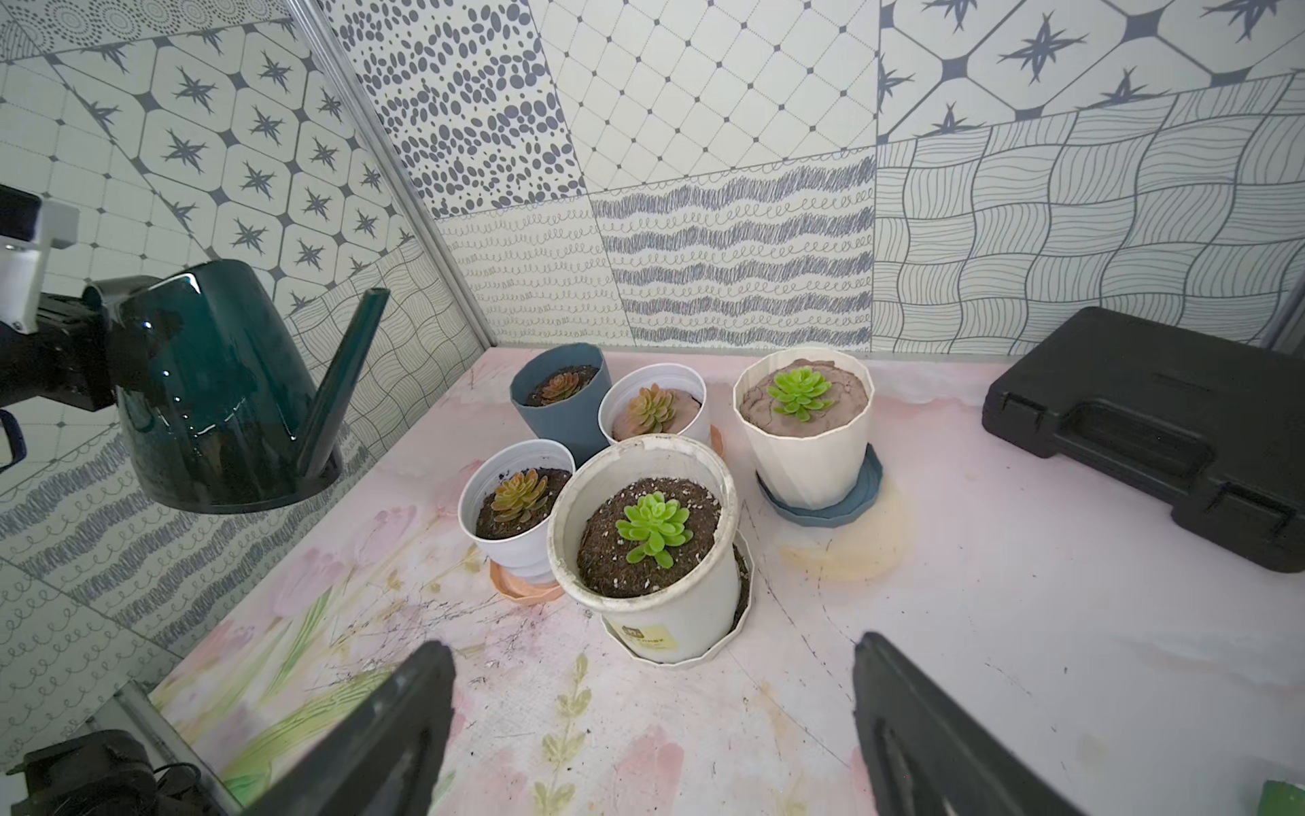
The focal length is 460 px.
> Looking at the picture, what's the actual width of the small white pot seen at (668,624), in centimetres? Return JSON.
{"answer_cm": 15.6}
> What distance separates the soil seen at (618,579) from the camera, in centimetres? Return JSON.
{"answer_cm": 38.6}
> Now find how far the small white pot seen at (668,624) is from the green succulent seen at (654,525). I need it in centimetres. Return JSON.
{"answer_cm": 7.3}
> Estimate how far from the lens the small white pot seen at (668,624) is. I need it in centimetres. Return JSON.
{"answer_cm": 36.2}
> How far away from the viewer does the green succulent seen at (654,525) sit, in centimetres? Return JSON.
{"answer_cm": 39.1}
